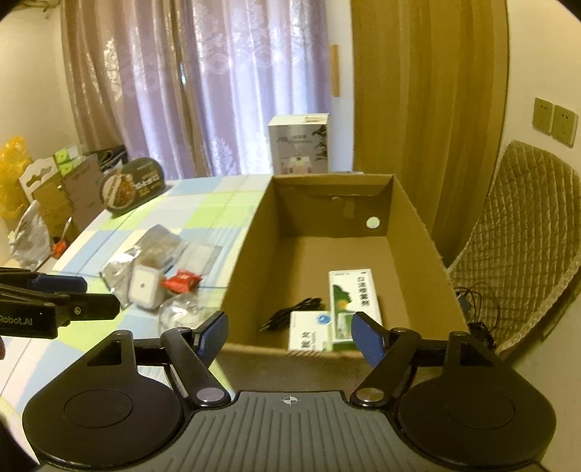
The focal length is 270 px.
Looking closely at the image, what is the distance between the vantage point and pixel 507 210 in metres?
0.568

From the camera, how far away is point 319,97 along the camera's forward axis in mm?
1323

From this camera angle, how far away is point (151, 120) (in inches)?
55.34

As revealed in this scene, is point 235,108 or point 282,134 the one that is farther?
point 235,108

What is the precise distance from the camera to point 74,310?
0.431ft

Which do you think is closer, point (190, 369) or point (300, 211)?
point (190, 369)

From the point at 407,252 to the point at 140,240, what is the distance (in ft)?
1.480

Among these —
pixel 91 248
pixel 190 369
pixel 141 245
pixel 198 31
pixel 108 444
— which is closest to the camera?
pixel 108 444

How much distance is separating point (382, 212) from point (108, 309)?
0.442 metres

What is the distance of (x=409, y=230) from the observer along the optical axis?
35.7cm

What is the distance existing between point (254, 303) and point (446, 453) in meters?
0.307

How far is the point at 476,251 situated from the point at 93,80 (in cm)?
233.1

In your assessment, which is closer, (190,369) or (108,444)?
(108,444)

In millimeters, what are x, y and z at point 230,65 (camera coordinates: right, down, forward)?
(-334, -1062, 1257)

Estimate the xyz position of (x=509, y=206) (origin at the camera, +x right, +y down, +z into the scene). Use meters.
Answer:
(0.602, -0.125, 0.558)

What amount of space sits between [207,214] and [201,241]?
0.111 m

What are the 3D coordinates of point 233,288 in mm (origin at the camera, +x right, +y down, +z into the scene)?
(-54, 36, 262)

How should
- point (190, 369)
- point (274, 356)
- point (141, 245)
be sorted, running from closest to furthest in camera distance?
1. point (190, 369)
2. point (274, 356)
3. point (141, 245)

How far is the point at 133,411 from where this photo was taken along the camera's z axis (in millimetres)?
43

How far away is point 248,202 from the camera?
0.653m

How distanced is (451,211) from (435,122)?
31.8 centimetres

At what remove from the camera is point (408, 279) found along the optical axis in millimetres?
360

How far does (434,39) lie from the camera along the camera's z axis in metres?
0.477
